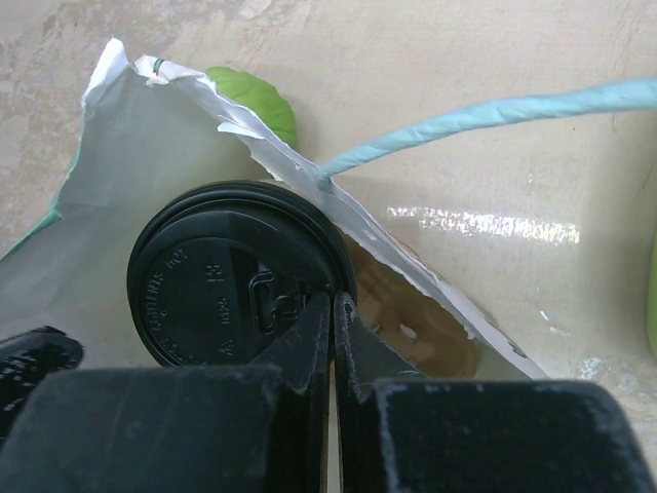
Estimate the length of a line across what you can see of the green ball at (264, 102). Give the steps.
True span ≈ 7.5 cm
Endpoints: (218, 67), (295, 127)
Span in the image = √((295 − 218)² + (127 − 67)²) = 98 px
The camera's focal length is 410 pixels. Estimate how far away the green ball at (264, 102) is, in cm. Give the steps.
Distance = focal length × true span ÷ span in the image = 410 × 7.5 ÷ 98 = 31.4 cm
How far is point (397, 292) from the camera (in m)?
0.323
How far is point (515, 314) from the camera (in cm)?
35.3
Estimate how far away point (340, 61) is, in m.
0.365
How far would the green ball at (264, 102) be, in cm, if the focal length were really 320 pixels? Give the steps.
Distance = focal length × true span ÷ span in the image = 320 × 7.5 ÷ 98 = 24.5 cm
